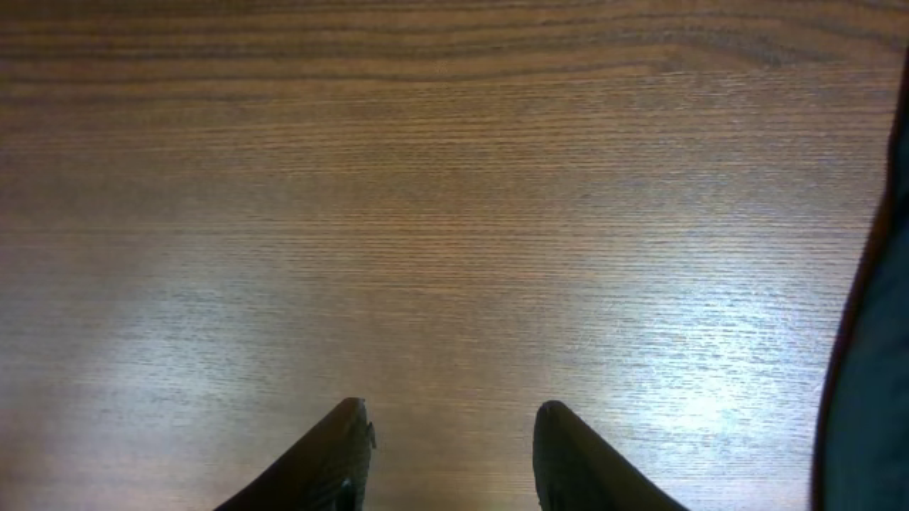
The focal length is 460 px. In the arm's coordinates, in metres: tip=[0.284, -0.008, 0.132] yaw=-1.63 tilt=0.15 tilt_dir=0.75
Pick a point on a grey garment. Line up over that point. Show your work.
Grey garment: pixel (867, 440)
Where the gripper would land: (484, 232)
Gap right in the picture: about 0.199 m
Gap up in the picture: about -0.103 m
Picture right, in the arm's axes = (cos(yaw), sin(yaw)) = (cos(-1.63), sin(-1.63)) = (-0.059, -0.998)
Picture up, in the arm's axes = (-sin(yaw), cos(yaw)) = (0.998, -0.059)
Move = gap right * picture right + gap up * picture up = 0.199 * (-0.059, -0.998) + (-0.103) * (0.998, -0.059) = (-0.115, -0.193) m
Goal = tip + move = (0.284, -0.008) + (-0.115, -0.193) = (0.169, -0.201) m
Distance to move = sqrt((-0.115)^2 + (-0.193)^2) = 0.225 m
Lined up before moving (within 0.02 m)? 0.225 >= 0.02, so no
